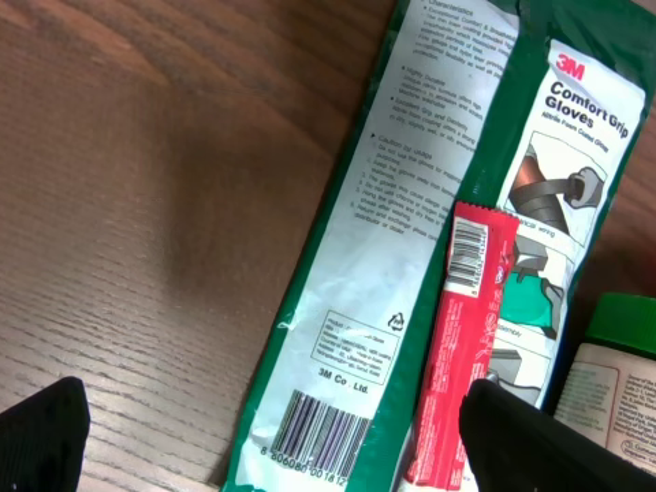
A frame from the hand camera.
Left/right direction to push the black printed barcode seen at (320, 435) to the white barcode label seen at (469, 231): right.
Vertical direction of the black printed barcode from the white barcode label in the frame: down
